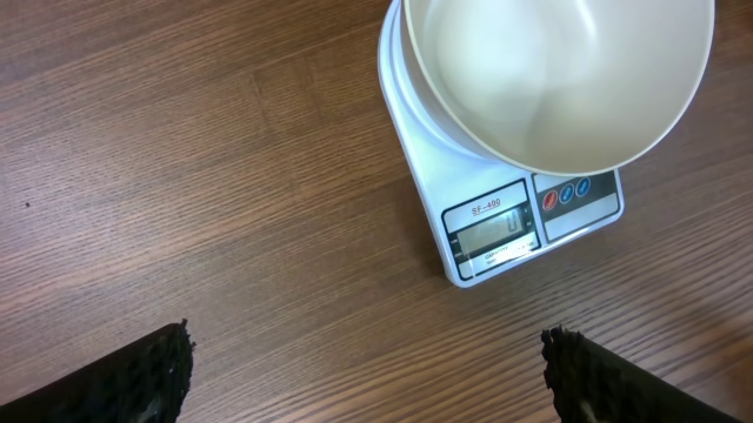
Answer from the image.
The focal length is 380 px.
Q: Find the left/right offset of the bowl @ column 553, row 82 relative to the tips of the gripper. Report lengths in cm.
A: right 11.7
Q: How much up or down, in gripper terms, separates the jaws' aim from the bowl @ column 553, row 82 (cm)?
A: up 3.9
Q: Estimate how much forward motion is left before the fingertips draw level with the bowl @ column 553, row 82. Report lengths in cm. Number only.
A: 19.5
